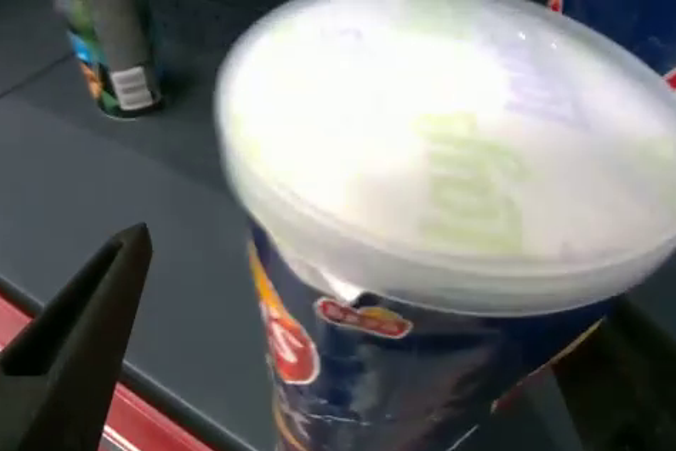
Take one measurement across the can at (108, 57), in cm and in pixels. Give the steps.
Real size ≈ 5.8 cm
Edges: (79, 61), (155, 51)
Apparent size = √((155 − 79)² + (61 − 51)²) = 77 px
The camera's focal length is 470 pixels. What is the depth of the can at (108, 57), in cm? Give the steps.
Distance from the camera = focal length × real size / apparent size = 470 × 5.8 / 77 = 35.4 cm
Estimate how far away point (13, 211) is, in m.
0.341
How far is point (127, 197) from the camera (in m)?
0.350
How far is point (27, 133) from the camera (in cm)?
40.0
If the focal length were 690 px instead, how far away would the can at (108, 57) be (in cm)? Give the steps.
Distance from the camera = focal length × real size / apparent size = 690 × 5.8 / 77 = 52.0 cm
